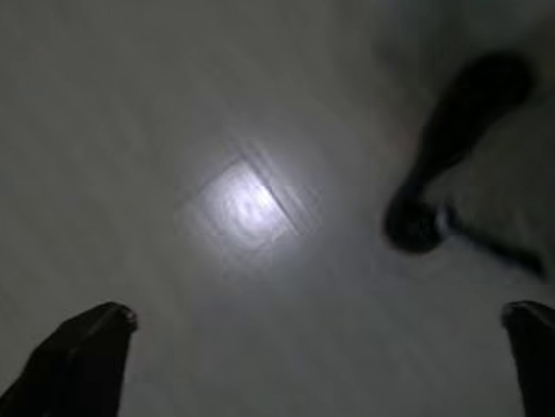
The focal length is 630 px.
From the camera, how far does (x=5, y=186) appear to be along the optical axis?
61.2cm

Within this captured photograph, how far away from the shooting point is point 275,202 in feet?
1.96

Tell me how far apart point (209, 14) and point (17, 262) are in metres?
0.30

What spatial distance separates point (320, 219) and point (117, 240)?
198mm

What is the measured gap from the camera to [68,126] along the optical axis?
1.958 feet

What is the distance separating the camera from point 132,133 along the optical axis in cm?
59.1

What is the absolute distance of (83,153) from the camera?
0.60 m

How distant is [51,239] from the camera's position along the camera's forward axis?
616 mm

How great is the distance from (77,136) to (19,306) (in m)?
0.18

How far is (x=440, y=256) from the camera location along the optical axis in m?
0.58

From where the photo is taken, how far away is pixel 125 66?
1.915ft

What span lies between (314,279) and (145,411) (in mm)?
223

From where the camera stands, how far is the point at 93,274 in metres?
0.62

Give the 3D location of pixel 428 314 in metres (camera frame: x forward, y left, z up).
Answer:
(0.585, -0.142, -0.100)

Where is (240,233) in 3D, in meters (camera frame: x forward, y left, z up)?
(0.606, 0.035, -0.024)

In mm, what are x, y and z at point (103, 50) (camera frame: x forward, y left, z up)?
(583, 157, 143)

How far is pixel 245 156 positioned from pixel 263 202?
46 millimetres
